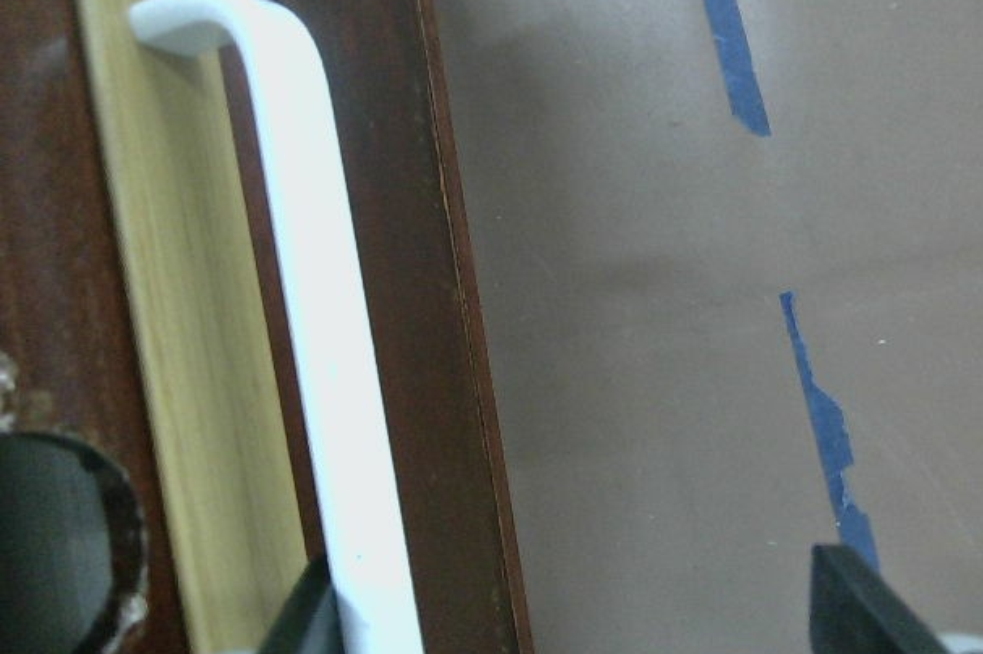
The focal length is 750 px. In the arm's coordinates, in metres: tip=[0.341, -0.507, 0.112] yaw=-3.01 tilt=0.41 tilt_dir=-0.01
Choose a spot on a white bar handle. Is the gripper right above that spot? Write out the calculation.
White bar handle: at (200, 16)
Where the gripper would land: (684, 448)
Gap right in the image ≈ -0.059 m
Gap up in the image ≈ 0.114 m
Image right, in the arm's axes = (cos(yaw), sin(yaw)) = (cos(-3.01), sin(-3.01)) = (-0.991, -0.131)
Image up, in the arm's axes = (-sin(yaw), cos(yaw)) = (0.131, -0.991)
Move = gap right × image right + gap up × image up = -0.059 × (-0.991, -0.131) + 0.114 × (0.131, -0.991) = (0.073, -0.105) m
New position = tip + move = (0.341, -0.507) + (0.073, -0.105) = (0.414, -0.612) m
Length of the move = √(0.073² + (-0.105)²) = 0.128 m
Lined up (within 0.02 m)? 0.128 ≥ 0.02, so no
